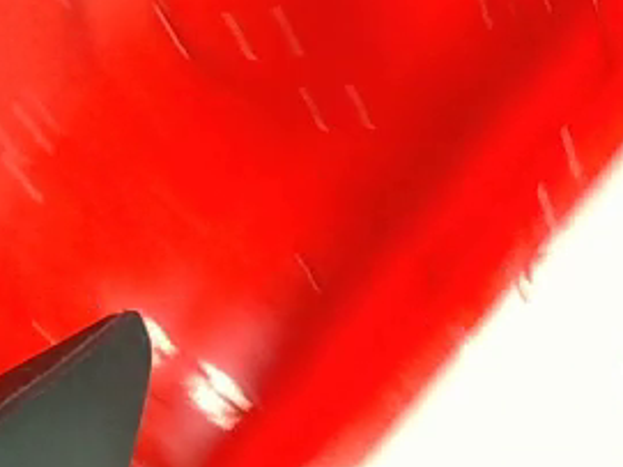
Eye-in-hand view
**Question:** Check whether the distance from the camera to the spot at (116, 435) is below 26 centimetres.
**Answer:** Yes.

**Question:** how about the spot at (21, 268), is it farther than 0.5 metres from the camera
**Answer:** No.

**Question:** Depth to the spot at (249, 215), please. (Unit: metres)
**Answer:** 0.285

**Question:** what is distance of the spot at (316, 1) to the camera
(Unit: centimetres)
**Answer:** 27.3

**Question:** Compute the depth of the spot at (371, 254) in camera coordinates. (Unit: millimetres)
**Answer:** 285

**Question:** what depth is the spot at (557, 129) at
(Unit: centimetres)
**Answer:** 22.7

